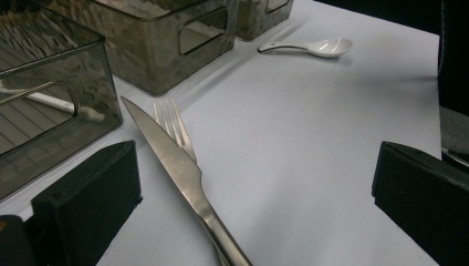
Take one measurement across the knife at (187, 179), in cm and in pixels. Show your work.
Real size ≈ 1.9 cm
Endpoints: (177, 186), (200, 171)
Size in the image = √((200 − 177)² + (186 − 171)²) = 27 px
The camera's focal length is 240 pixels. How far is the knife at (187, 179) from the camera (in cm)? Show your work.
Depth = focal length × real size / size in the image = 240 × 1.9 / 27 = 16.9 cm
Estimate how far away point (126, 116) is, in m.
0.219
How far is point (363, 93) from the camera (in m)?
0.291
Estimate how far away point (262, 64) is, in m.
0.310
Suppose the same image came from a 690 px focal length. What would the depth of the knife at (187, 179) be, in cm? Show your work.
Depth = focal length × real size / size in the image = 690 × 1.9 / 27 = 48.6 cm
